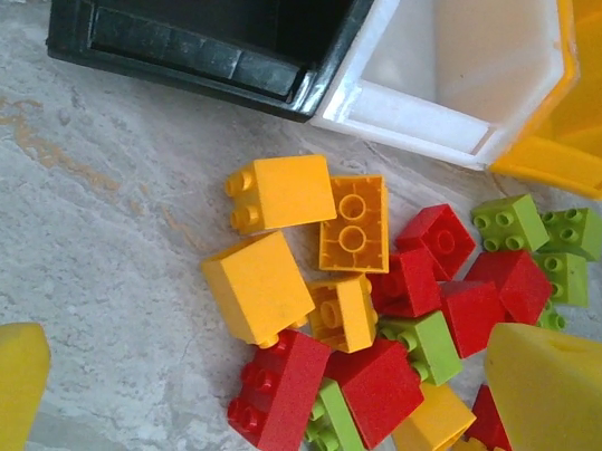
Input: Is the arm lined up on the brick at (404, 291), give or take 1.9 in?
(A) Yes (B) No
Output: (B)
Input: Left of the end effector or right of it, where's the red lego at (380, 384)?
(A) right (B) left
Output: (A)
Input: To aim at the red block at (270, 409), must I shift up or down in what my camera sees?
(A) down (B) up
Output: (A)
Input: The red block at (270, 409): still ahead of the fingertips after they advance 5 in in the direction they face?
(A) No (B) Yes
Output: (A)
Input: To have my jaws aim straight at the red lego at (380, 384), which way in my camera view: up or down?
(A) down (B) up
Output: (A)
